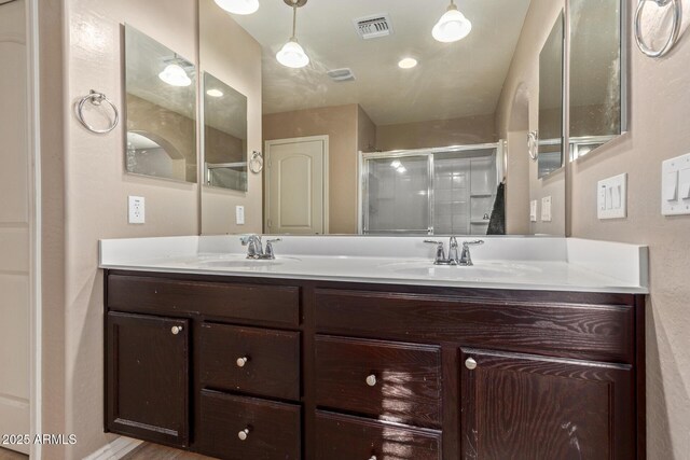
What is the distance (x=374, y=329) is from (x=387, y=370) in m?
0.12

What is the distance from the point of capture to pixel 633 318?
0.82 meters

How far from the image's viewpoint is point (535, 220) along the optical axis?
1.44 meters

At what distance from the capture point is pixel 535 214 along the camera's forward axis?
4.73 feet

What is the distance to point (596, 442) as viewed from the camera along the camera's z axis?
0.83 meters

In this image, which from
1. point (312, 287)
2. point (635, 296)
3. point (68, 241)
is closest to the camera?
point (635, 296)

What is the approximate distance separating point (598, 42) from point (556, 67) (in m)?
0.32

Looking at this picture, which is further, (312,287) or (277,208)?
(277,208)

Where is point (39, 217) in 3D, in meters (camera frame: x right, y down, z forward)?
(-1.17, -0.05, 1.32)

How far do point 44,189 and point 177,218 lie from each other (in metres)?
0.55

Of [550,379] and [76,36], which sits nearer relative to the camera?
[550,379]

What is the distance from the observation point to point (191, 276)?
126 centimetres

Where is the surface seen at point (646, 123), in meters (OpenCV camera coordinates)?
(0.70, -0.25, 0.80)

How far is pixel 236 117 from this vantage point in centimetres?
194

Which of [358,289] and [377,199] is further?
[377,199]

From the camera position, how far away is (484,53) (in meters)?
1.50

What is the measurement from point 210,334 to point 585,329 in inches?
44.6

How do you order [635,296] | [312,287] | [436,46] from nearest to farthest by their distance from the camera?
1. [635,296]
2. [312,287]
3. [436,46]

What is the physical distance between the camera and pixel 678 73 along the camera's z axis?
683 mm

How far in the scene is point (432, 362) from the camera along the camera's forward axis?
95 centimetres

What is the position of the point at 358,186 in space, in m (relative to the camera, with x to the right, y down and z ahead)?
(0.06, -0.20, 1.63)

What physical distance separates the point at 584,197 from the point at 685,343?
25.0 inches

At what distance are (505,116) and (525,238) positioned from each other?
1.75 feet
